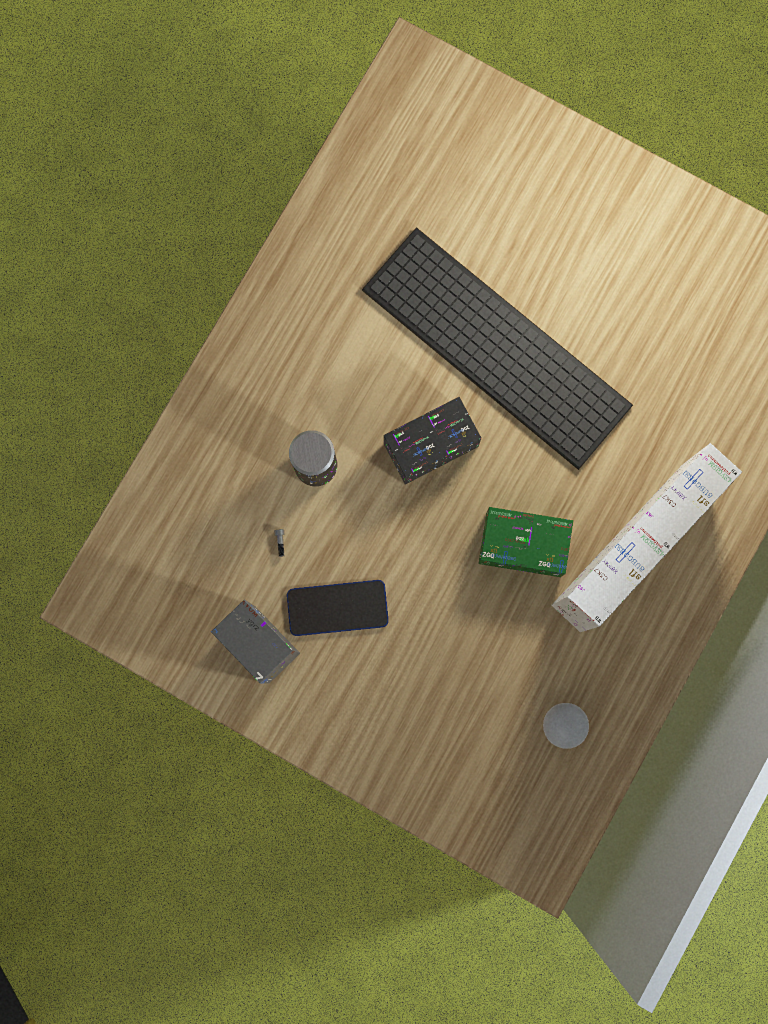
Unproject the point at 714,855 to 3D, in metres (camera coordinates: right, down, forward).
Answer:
(0.403, 0.418, 1.723)

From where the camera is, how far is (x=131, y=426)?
302.6cm

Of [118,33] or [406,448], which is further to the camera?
[118,33]

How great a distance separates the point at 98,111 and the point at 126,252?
0.328 metres

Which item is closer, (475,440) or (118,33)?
(475,440)

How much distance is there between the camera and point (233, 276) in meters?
3.066

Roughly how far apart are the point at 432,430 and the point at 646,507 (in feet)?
1.085

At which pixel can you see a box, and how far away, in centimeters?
(526,542), 208.2 centimeters

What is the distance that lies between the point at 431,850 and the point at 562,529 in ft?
3.539

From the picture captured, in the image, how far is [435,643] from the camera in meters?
2.127

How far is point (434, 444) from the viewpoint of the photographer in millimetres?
2084

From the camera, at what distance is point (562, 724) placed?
204.6 centimetres

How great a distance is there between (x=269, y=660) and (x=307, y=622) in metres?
0.167

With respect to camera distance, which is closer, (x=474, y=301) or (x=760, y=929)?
(x=474, y=301)

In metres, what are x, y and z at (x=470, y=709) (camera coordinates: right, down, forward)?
(0.129, 0.295, 2.114)

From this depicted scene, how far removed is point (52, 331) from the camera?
3.053 m

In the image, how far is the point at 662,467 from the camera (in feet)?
7.081

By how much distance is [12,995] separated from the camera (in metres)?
2.875
